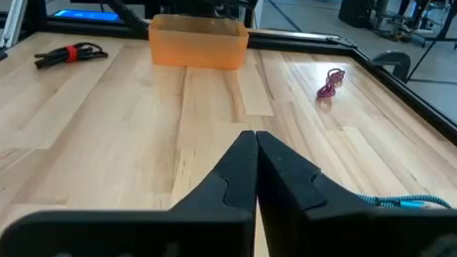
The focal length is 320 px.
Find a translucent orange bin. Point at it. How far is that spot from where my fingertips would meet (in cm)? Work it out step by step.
Where the fingertips would meet: at (258, 143), depth ≈ 10.9 cm
Translucent orange bin: at (200, 42), depth ≈ 57.4 cm
Forward = object depth - fingertip depth = 57.4 - 10.9 = 46.5 cm
Right of the fingertips ≈ -5.7 cm
Down from the fingertips ≈ -10.0 cm
Distance = sqrt(forward^2 + right^2 + down^2) = sqrt(46.5^2 + (-5.7)^2 + (-10.0)^2) = 47.9 cm
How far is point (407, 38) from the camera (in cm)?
445.8
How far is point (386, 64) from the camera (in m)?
0.682
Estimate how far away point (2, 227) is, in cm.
25.5
